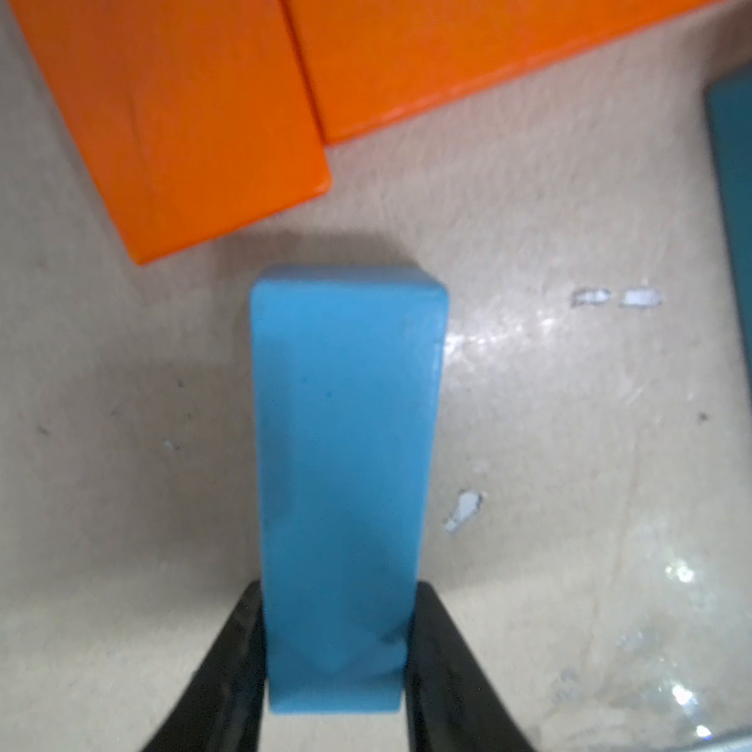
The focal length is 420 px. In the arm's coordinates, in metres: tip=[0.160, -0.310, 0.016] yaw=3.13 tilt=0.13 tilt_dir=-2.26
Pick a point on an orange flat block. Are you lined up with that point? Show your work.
Orange flat block: pixel (183, 118)
Spot straight below the gripper: (346, 605)
Error right in the image ≈ -0.020 m
Error up in the image ≈ 0.090 m
Image right, in the arm's axes = (cos(yaw), sin(yaw)) = (cos(3.13), sin(3.13)) = (-1.000, 0.012)
Image up, in the arm's axes = (-sin(yaw), cos(yaw)) = (-0.012, -1.000)
Move = error right * image right + error up * image up = -0.020 * (-1.000, 0.012) + 0.090 * (-0.012, -1.000) = (0.019, -0.090) m
Target = tip + move = (0.160, -0.310) + (0.019, -0.090) = (0.179, -0.400) m
Length of the move = sqrt(0.019^2 + (-0.090)^2) = 0.092 m
Lined up (within 0.02 m)? 0.092 >= 0.02, so no
